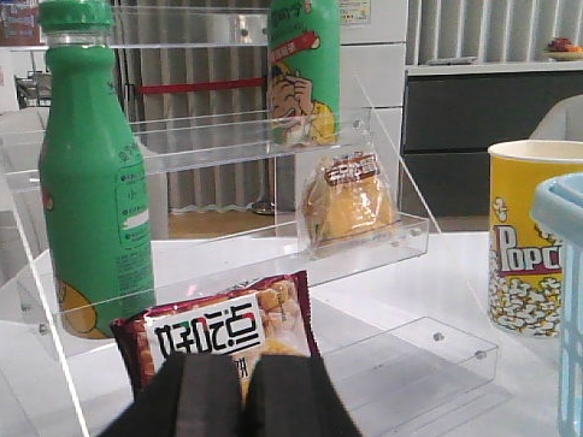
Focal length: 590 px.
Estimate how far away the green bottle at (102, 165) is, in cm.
35.5
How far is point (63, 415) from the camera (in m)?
0.483
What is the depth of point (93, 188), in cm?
35.8
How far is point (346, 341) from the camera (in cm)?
59.7
